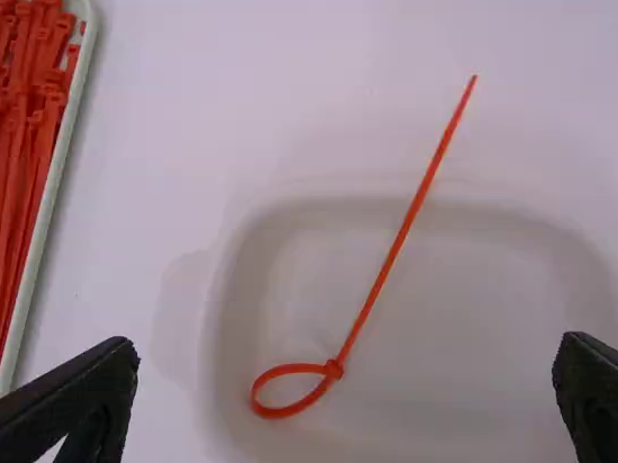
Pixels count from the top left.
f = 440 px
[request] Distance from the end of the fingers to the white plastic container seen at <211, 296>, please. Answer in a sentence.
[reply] The white plastic container seen at <211, 296> sits 12.9 cm from the gripper's fingertips.
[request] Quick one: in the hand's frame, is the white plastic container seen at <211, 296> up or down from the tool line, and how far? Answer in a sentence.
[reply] The up/down move of the end effector in its own frame that lines it up with the white plastic container seen at <211, 296> is 5.8 cm down.
